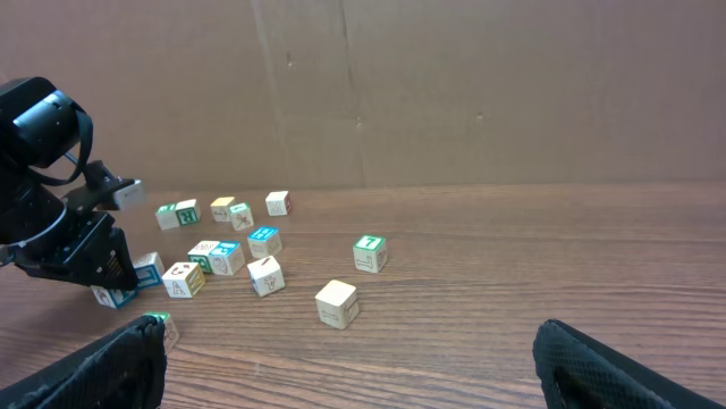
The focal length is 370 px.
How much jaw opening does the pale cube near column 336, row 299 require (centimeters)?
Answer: Approximately 4.6 cm.
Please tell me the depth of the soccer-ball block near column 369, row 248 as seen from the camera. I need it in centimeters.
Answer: Approximately 41.5 cm.
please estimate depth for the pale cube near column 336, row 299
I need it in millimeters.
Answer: Approximately 345 mm.
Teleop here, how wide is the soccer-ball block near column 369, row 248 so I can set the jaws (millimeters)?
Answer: Approximately 38 mm.
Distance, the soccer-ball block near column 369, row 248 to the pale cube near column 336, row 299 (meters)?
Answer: Approximately 0.087 m.
